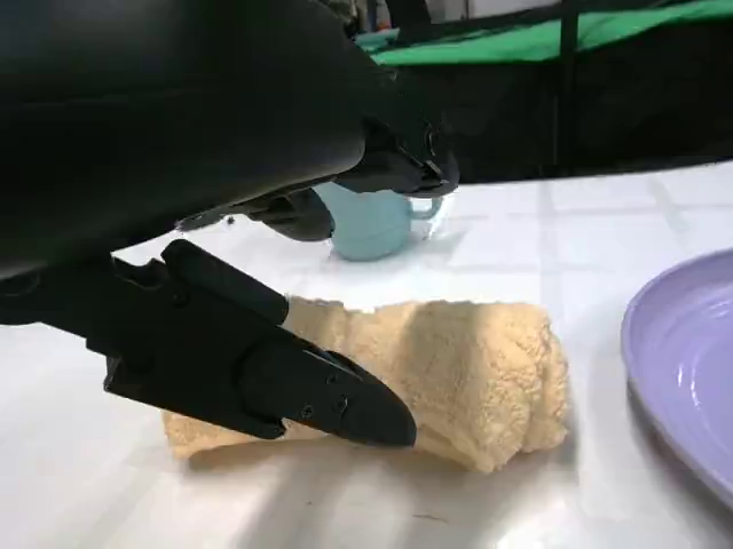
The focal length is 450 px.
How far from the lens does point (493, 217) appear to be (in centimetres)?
39.2

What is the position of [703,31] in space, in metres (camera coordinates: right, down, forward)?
(0.461, -0.342, 0.620)

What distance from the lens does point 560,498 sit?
161 mm

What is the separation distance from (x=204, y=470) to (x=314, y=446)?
0.052m

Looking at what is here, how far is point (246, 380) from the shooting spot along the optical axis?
95mm

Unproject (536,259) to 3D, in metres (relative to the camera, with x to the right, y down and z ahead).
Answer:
(0.115, -0.012, 0.315)

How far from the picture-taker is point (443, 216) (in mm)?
416

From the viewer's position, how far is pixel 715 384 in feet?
0.607

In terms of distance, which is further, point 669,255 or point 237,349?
point 669,255

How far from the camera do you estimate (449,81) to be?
783 millimetres

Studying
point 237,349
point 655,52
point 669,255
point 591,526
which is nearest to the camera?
point 237,349

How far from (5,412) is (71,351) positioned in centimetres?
6.2

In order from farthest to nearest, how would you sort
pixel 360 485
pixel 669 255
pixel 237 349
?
pixel 669 255 > pixel 360 485 > pixel 237 349

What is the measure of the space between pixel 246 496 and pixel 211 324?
0.130m

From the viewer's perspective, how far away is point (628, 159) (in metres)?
0.720

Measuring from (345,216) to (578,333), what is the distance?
18.4 cm

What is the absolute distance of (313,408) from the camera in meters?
0.104

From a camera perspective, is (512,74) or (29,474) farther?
(512,74)

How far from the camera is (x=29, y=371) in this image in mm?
322

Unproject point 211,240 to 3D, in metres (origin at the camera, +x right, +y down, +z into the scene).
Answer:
(-0.177, -0.039, 0.497)

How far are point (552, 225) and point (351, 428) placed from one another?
0.971 feet

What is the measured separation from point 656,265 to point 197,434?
276mm

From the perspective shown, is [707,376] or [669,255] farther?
[669,255]
